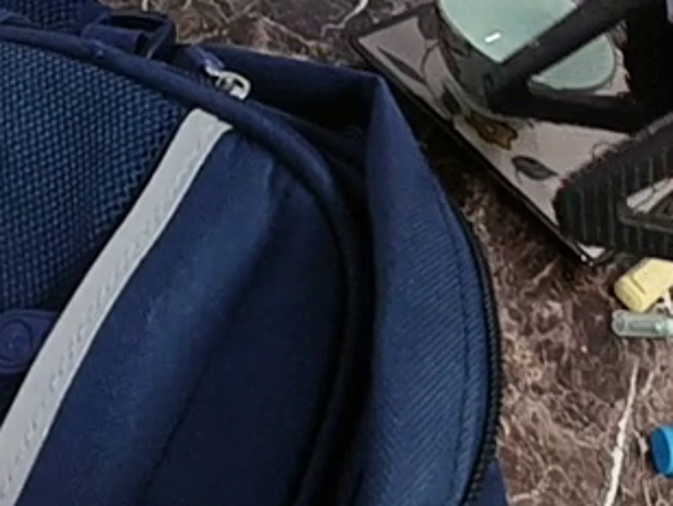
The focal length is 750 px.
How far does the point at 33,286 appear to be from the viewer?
152mm

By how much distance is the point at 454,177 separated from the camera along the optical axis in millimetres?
429

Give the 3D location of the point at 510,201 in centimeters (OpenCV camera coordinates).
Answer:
(10.2, -3.0, 43.0)

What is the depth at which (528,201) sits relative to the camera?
0.409 meters

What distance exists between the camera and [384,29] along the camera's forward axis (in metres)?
0.472

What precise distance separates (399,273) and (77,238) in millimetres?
73

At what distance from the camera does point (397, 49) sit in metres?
0.469

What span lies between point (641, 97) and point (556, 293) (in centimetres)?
16.4

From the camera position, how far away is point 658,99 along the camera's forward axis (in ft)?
0.826

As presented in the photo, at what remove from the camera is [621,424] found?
0.356 m

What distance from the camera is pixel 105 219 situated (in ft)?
0.524

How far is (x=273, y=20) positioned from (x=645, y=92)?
0.947 ft

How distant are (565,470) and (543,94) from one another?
18.2cm

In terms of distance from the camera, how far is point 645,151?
0.546 feet

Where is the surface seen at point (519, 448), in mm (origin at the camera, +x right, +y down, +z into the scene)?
(85, 91, 335)

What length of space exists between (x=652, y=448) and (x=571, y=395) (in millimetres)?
52

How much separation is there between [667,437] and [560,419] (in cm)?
5.7

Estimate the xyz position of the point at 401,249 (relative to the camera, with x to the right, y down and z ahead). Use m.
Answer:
(0.012, -0.001, 0.138)
